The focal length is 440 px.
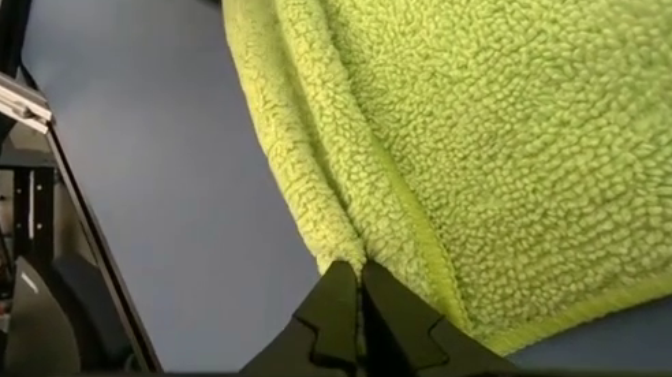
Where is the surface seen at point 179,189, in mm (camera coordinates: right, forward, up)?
(-64, 178, 0)

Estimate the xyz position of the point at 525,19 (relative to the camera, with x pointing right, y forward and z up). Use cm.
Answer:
(4.1, 10.1, 3.7)

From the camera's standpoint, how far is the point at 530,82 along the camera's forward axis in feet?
0.327

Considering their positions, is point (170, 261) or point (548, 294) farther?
point (170, 261)

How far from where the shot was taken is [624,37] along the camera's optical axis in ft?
0.296

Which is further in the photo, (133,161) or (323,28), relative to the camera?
(133,161)

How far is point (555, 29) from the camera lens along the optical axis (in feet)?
0.318

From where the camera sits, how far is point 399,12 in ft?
0.400

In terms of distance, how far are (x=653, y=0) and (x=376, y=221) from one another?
7.0 cm

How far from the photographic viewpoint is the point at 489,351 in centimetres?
6.4

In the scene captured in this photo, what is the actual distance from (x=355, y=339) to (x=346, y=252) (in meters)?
0.043

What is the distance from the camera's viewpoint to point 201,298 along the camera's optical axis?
0.166 m

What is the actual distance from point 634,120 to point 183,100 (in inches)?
5.93

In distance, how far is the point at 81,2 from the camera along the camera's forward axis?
24.9cm

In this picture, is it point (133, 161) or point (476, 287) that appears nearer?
point (476, 287)

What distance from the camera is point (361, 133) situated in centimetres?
12.0

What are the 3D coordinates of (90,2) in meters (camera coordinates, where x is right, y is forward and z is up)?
(-0.136, 0.239, 0.103)

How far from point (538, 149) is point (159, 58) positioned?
0.522 ft

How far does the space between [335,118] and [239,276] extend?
67mm

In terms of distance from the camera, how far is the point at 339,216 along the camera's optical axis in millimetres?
115

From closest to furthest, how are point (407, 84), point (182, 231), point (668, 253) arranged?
point (668, 253) → point (407, 84) → point (182, 231)

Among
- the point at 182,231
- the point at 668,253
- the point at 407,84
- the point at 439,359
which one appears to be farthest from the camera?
the point at 182,231

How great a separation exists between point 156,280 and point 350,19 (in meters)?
0.133
